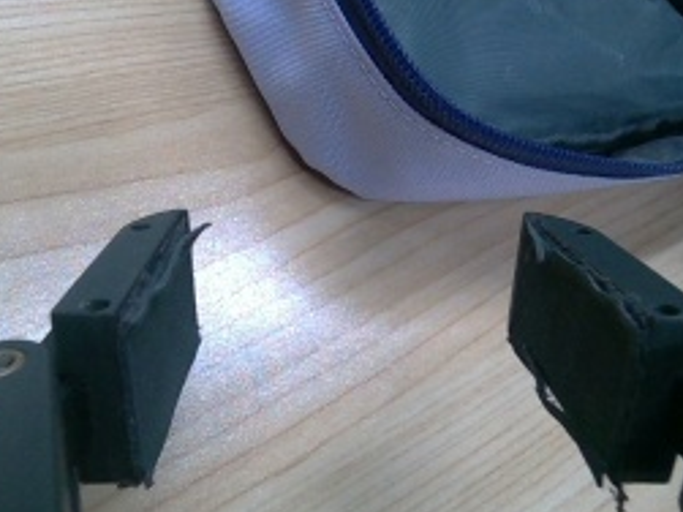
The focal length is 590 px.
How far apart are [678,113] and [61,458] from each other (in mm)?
225

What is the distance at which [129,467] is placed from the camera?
7.3 centimetres

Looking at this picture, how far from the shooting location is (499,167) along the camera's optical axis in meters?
0.130

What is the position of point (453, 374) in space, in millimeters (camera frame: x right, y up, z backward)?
(26, -28, -140)

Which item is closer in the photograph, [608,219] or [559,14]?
[608,219]

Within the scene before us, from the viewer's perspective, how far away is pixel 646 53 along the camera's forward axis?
23.4cm

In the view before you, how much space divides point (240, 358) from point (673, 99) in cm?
18.9

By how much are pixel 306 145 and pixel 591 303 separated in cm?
8.3

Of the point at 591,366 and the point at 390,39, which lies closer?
the point at 591,366

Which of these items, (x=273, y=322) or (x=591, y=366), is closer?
(x=591, y=366)

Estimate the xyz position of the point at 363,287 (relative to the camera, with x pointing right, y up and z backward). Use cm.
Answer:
(0.5, -0.8, -14.1)

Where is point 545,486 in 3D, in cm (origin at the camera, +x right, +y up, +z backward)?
(4.6, -5.3, -13.6)

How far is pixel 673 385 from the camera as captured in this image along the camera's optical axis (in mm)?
71

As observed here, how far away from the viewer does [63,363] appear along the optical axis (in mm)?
69

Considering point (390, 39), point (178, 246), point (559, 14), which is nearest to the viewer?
point (178, 246)

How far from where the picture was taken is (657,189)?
0.209 metres

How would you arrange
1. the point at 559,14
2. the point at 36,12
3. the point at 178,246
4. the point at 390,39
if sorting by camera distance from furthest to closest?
the point at 559,14 → the point at 36,12 → the point at 390,39 → the point at 178,246

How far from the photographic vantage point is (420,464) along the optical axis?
126 mm

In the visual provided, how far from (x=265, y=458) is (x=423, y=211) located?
7.9 centimetres

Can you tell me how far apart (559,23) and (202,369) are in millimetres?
185

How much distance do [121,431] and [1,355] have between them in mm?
17

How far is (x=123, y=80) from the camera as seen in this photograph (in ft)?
0.465

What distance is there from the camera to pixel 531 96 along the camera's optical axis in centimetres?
19.1
